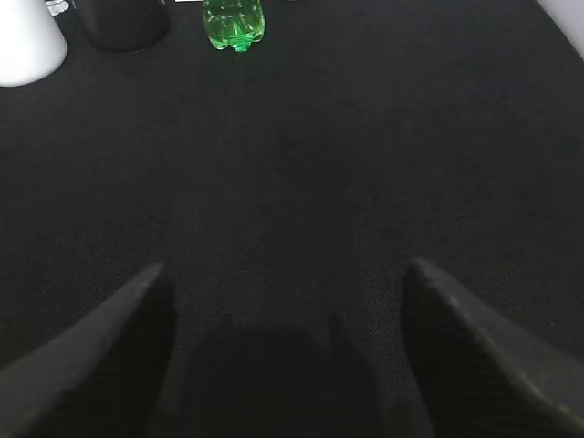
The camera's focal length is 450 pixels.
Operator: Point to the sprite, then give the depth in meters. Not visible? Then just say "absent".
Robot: x=233, y=22, 0.38 m
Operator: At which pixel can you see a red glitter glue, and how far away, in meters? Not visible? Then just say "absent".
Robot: absent
